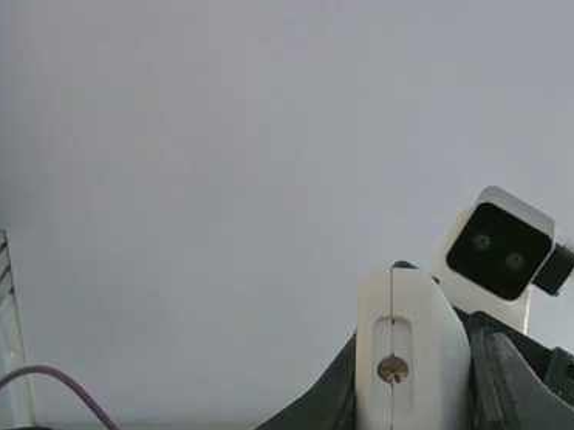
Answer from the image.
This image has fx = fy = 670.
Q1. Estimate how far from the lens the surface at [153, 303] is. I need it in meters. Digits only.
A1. 0.842

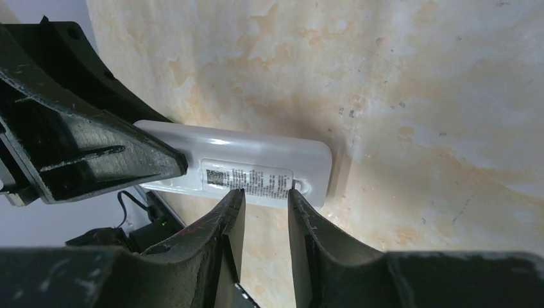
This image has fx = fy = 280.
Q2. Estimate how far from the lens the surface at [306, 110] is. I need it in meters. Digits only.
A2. 0.177

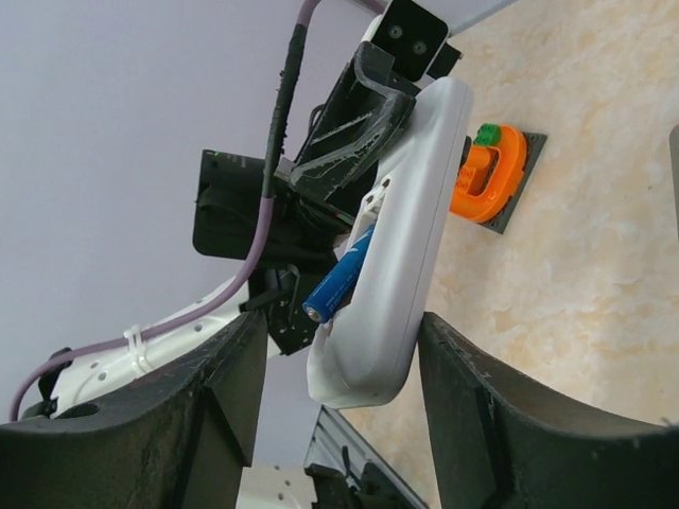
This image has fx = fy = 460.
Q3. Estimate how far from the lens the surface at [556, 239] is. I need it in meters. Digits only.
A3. 0.486

